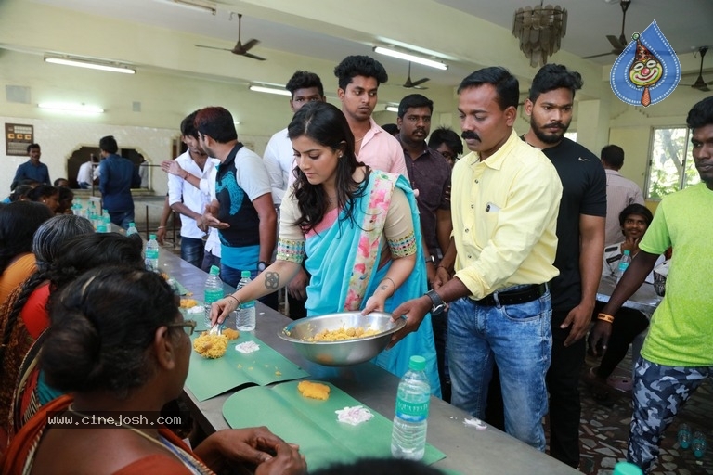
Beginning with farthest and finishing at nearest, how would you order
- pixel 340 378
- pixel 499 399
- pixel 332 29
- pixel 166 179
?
pixel 166 179
pixel 332 29
pixel 499 399
pixel 340 378

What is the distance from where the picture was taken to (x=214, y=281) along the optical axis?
8.91 feet

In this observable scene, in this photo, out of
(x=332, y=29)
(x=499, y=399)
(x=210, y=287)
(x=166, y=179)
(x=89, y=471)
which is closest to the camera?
(x=89, y=471)

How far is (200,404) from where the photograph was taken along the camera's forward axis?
1.43 meters

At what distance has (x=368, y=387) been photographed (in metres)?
1.55

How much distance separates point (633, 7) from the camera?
636 centimetres

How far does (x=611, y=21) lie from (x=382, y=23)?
3556 mm

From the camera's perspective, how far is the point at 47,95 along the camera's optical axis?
30.6ft

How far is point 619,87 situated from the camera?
3250mm

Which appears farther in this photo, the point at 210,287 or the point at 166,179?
the point at 166,179

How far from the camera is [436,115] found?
1301 cm

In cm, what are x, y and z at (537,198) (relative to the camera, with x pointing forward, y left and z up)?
(160, -60, 13)

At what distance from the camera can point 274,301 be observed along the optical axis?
9.68 feet

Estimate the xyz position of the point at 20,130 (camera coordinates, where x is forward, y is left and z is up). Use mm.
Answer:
(9164, 6352, 2030)

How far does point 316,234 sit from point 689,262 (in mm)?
1332

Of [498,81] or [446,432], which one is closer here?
[446,432]

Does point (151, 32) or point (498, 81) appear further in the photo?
point (151, 32)

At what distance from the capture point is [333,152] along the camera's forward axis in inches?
70.4

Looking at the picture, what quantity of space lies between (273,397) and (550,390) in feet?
4.18

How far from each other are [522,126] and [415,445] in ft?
39.3

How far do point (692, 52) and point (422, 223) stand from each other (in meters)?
8.04

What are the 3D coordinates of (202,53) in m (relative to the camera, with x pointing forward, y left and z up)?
(8.76, 2.78, 3.33)

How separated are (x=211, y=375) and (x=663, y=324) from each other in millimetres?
1579
